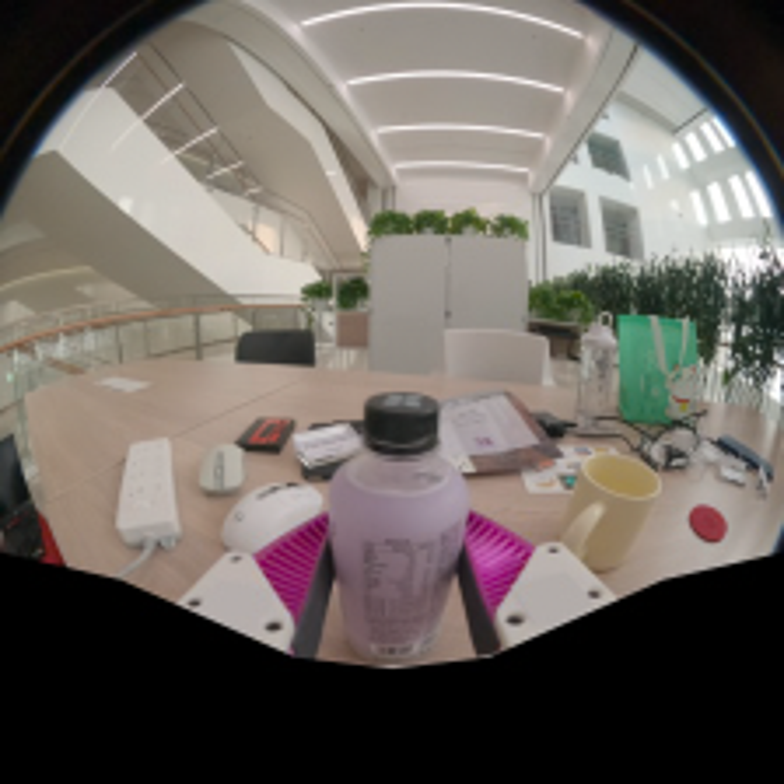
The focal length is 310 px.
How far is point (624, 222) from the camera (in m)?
4.48
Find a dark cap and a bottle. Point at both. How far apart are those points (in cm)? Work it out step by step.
Dark cap: at (397, 421), depth ≈ 9.8 cm
Bottle: at (397, 509), depth ≈ 9.3 cm
Difference across the image ≈ 2.8 cm
Depth difference = 9.8 - 9.3 = 0.5 cm
Distance = sqrt(difference across the image^2 + depth difference^2) = sqrt(2.8^2 + 0.5^2) = 2.8 cm
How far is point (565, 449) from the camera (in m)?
0.45
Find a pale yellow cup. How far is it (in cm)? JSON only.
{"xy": [614, 495], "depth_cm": 18.3}
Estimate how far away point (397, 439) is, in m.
0.10
